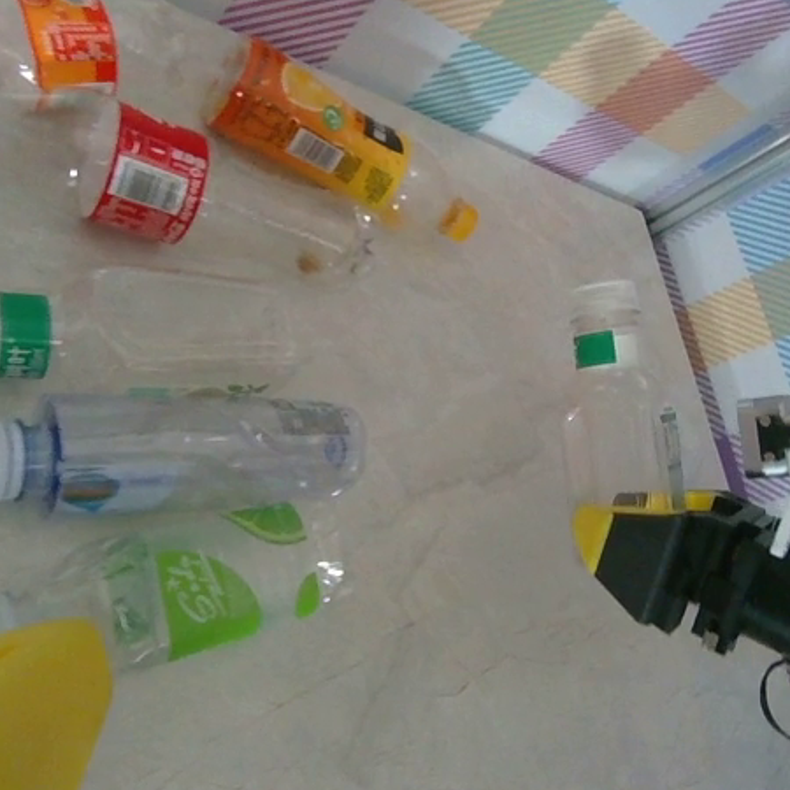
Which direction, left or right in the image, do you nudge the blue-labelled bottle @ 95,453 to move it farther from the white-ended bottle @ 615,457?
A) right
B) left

B

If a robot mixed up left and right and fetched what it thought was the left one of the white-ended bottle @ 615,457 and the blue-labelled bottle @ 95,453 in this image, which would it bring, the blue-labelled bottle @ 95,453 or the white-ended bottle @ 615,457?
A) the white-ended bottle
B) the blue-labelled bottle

A

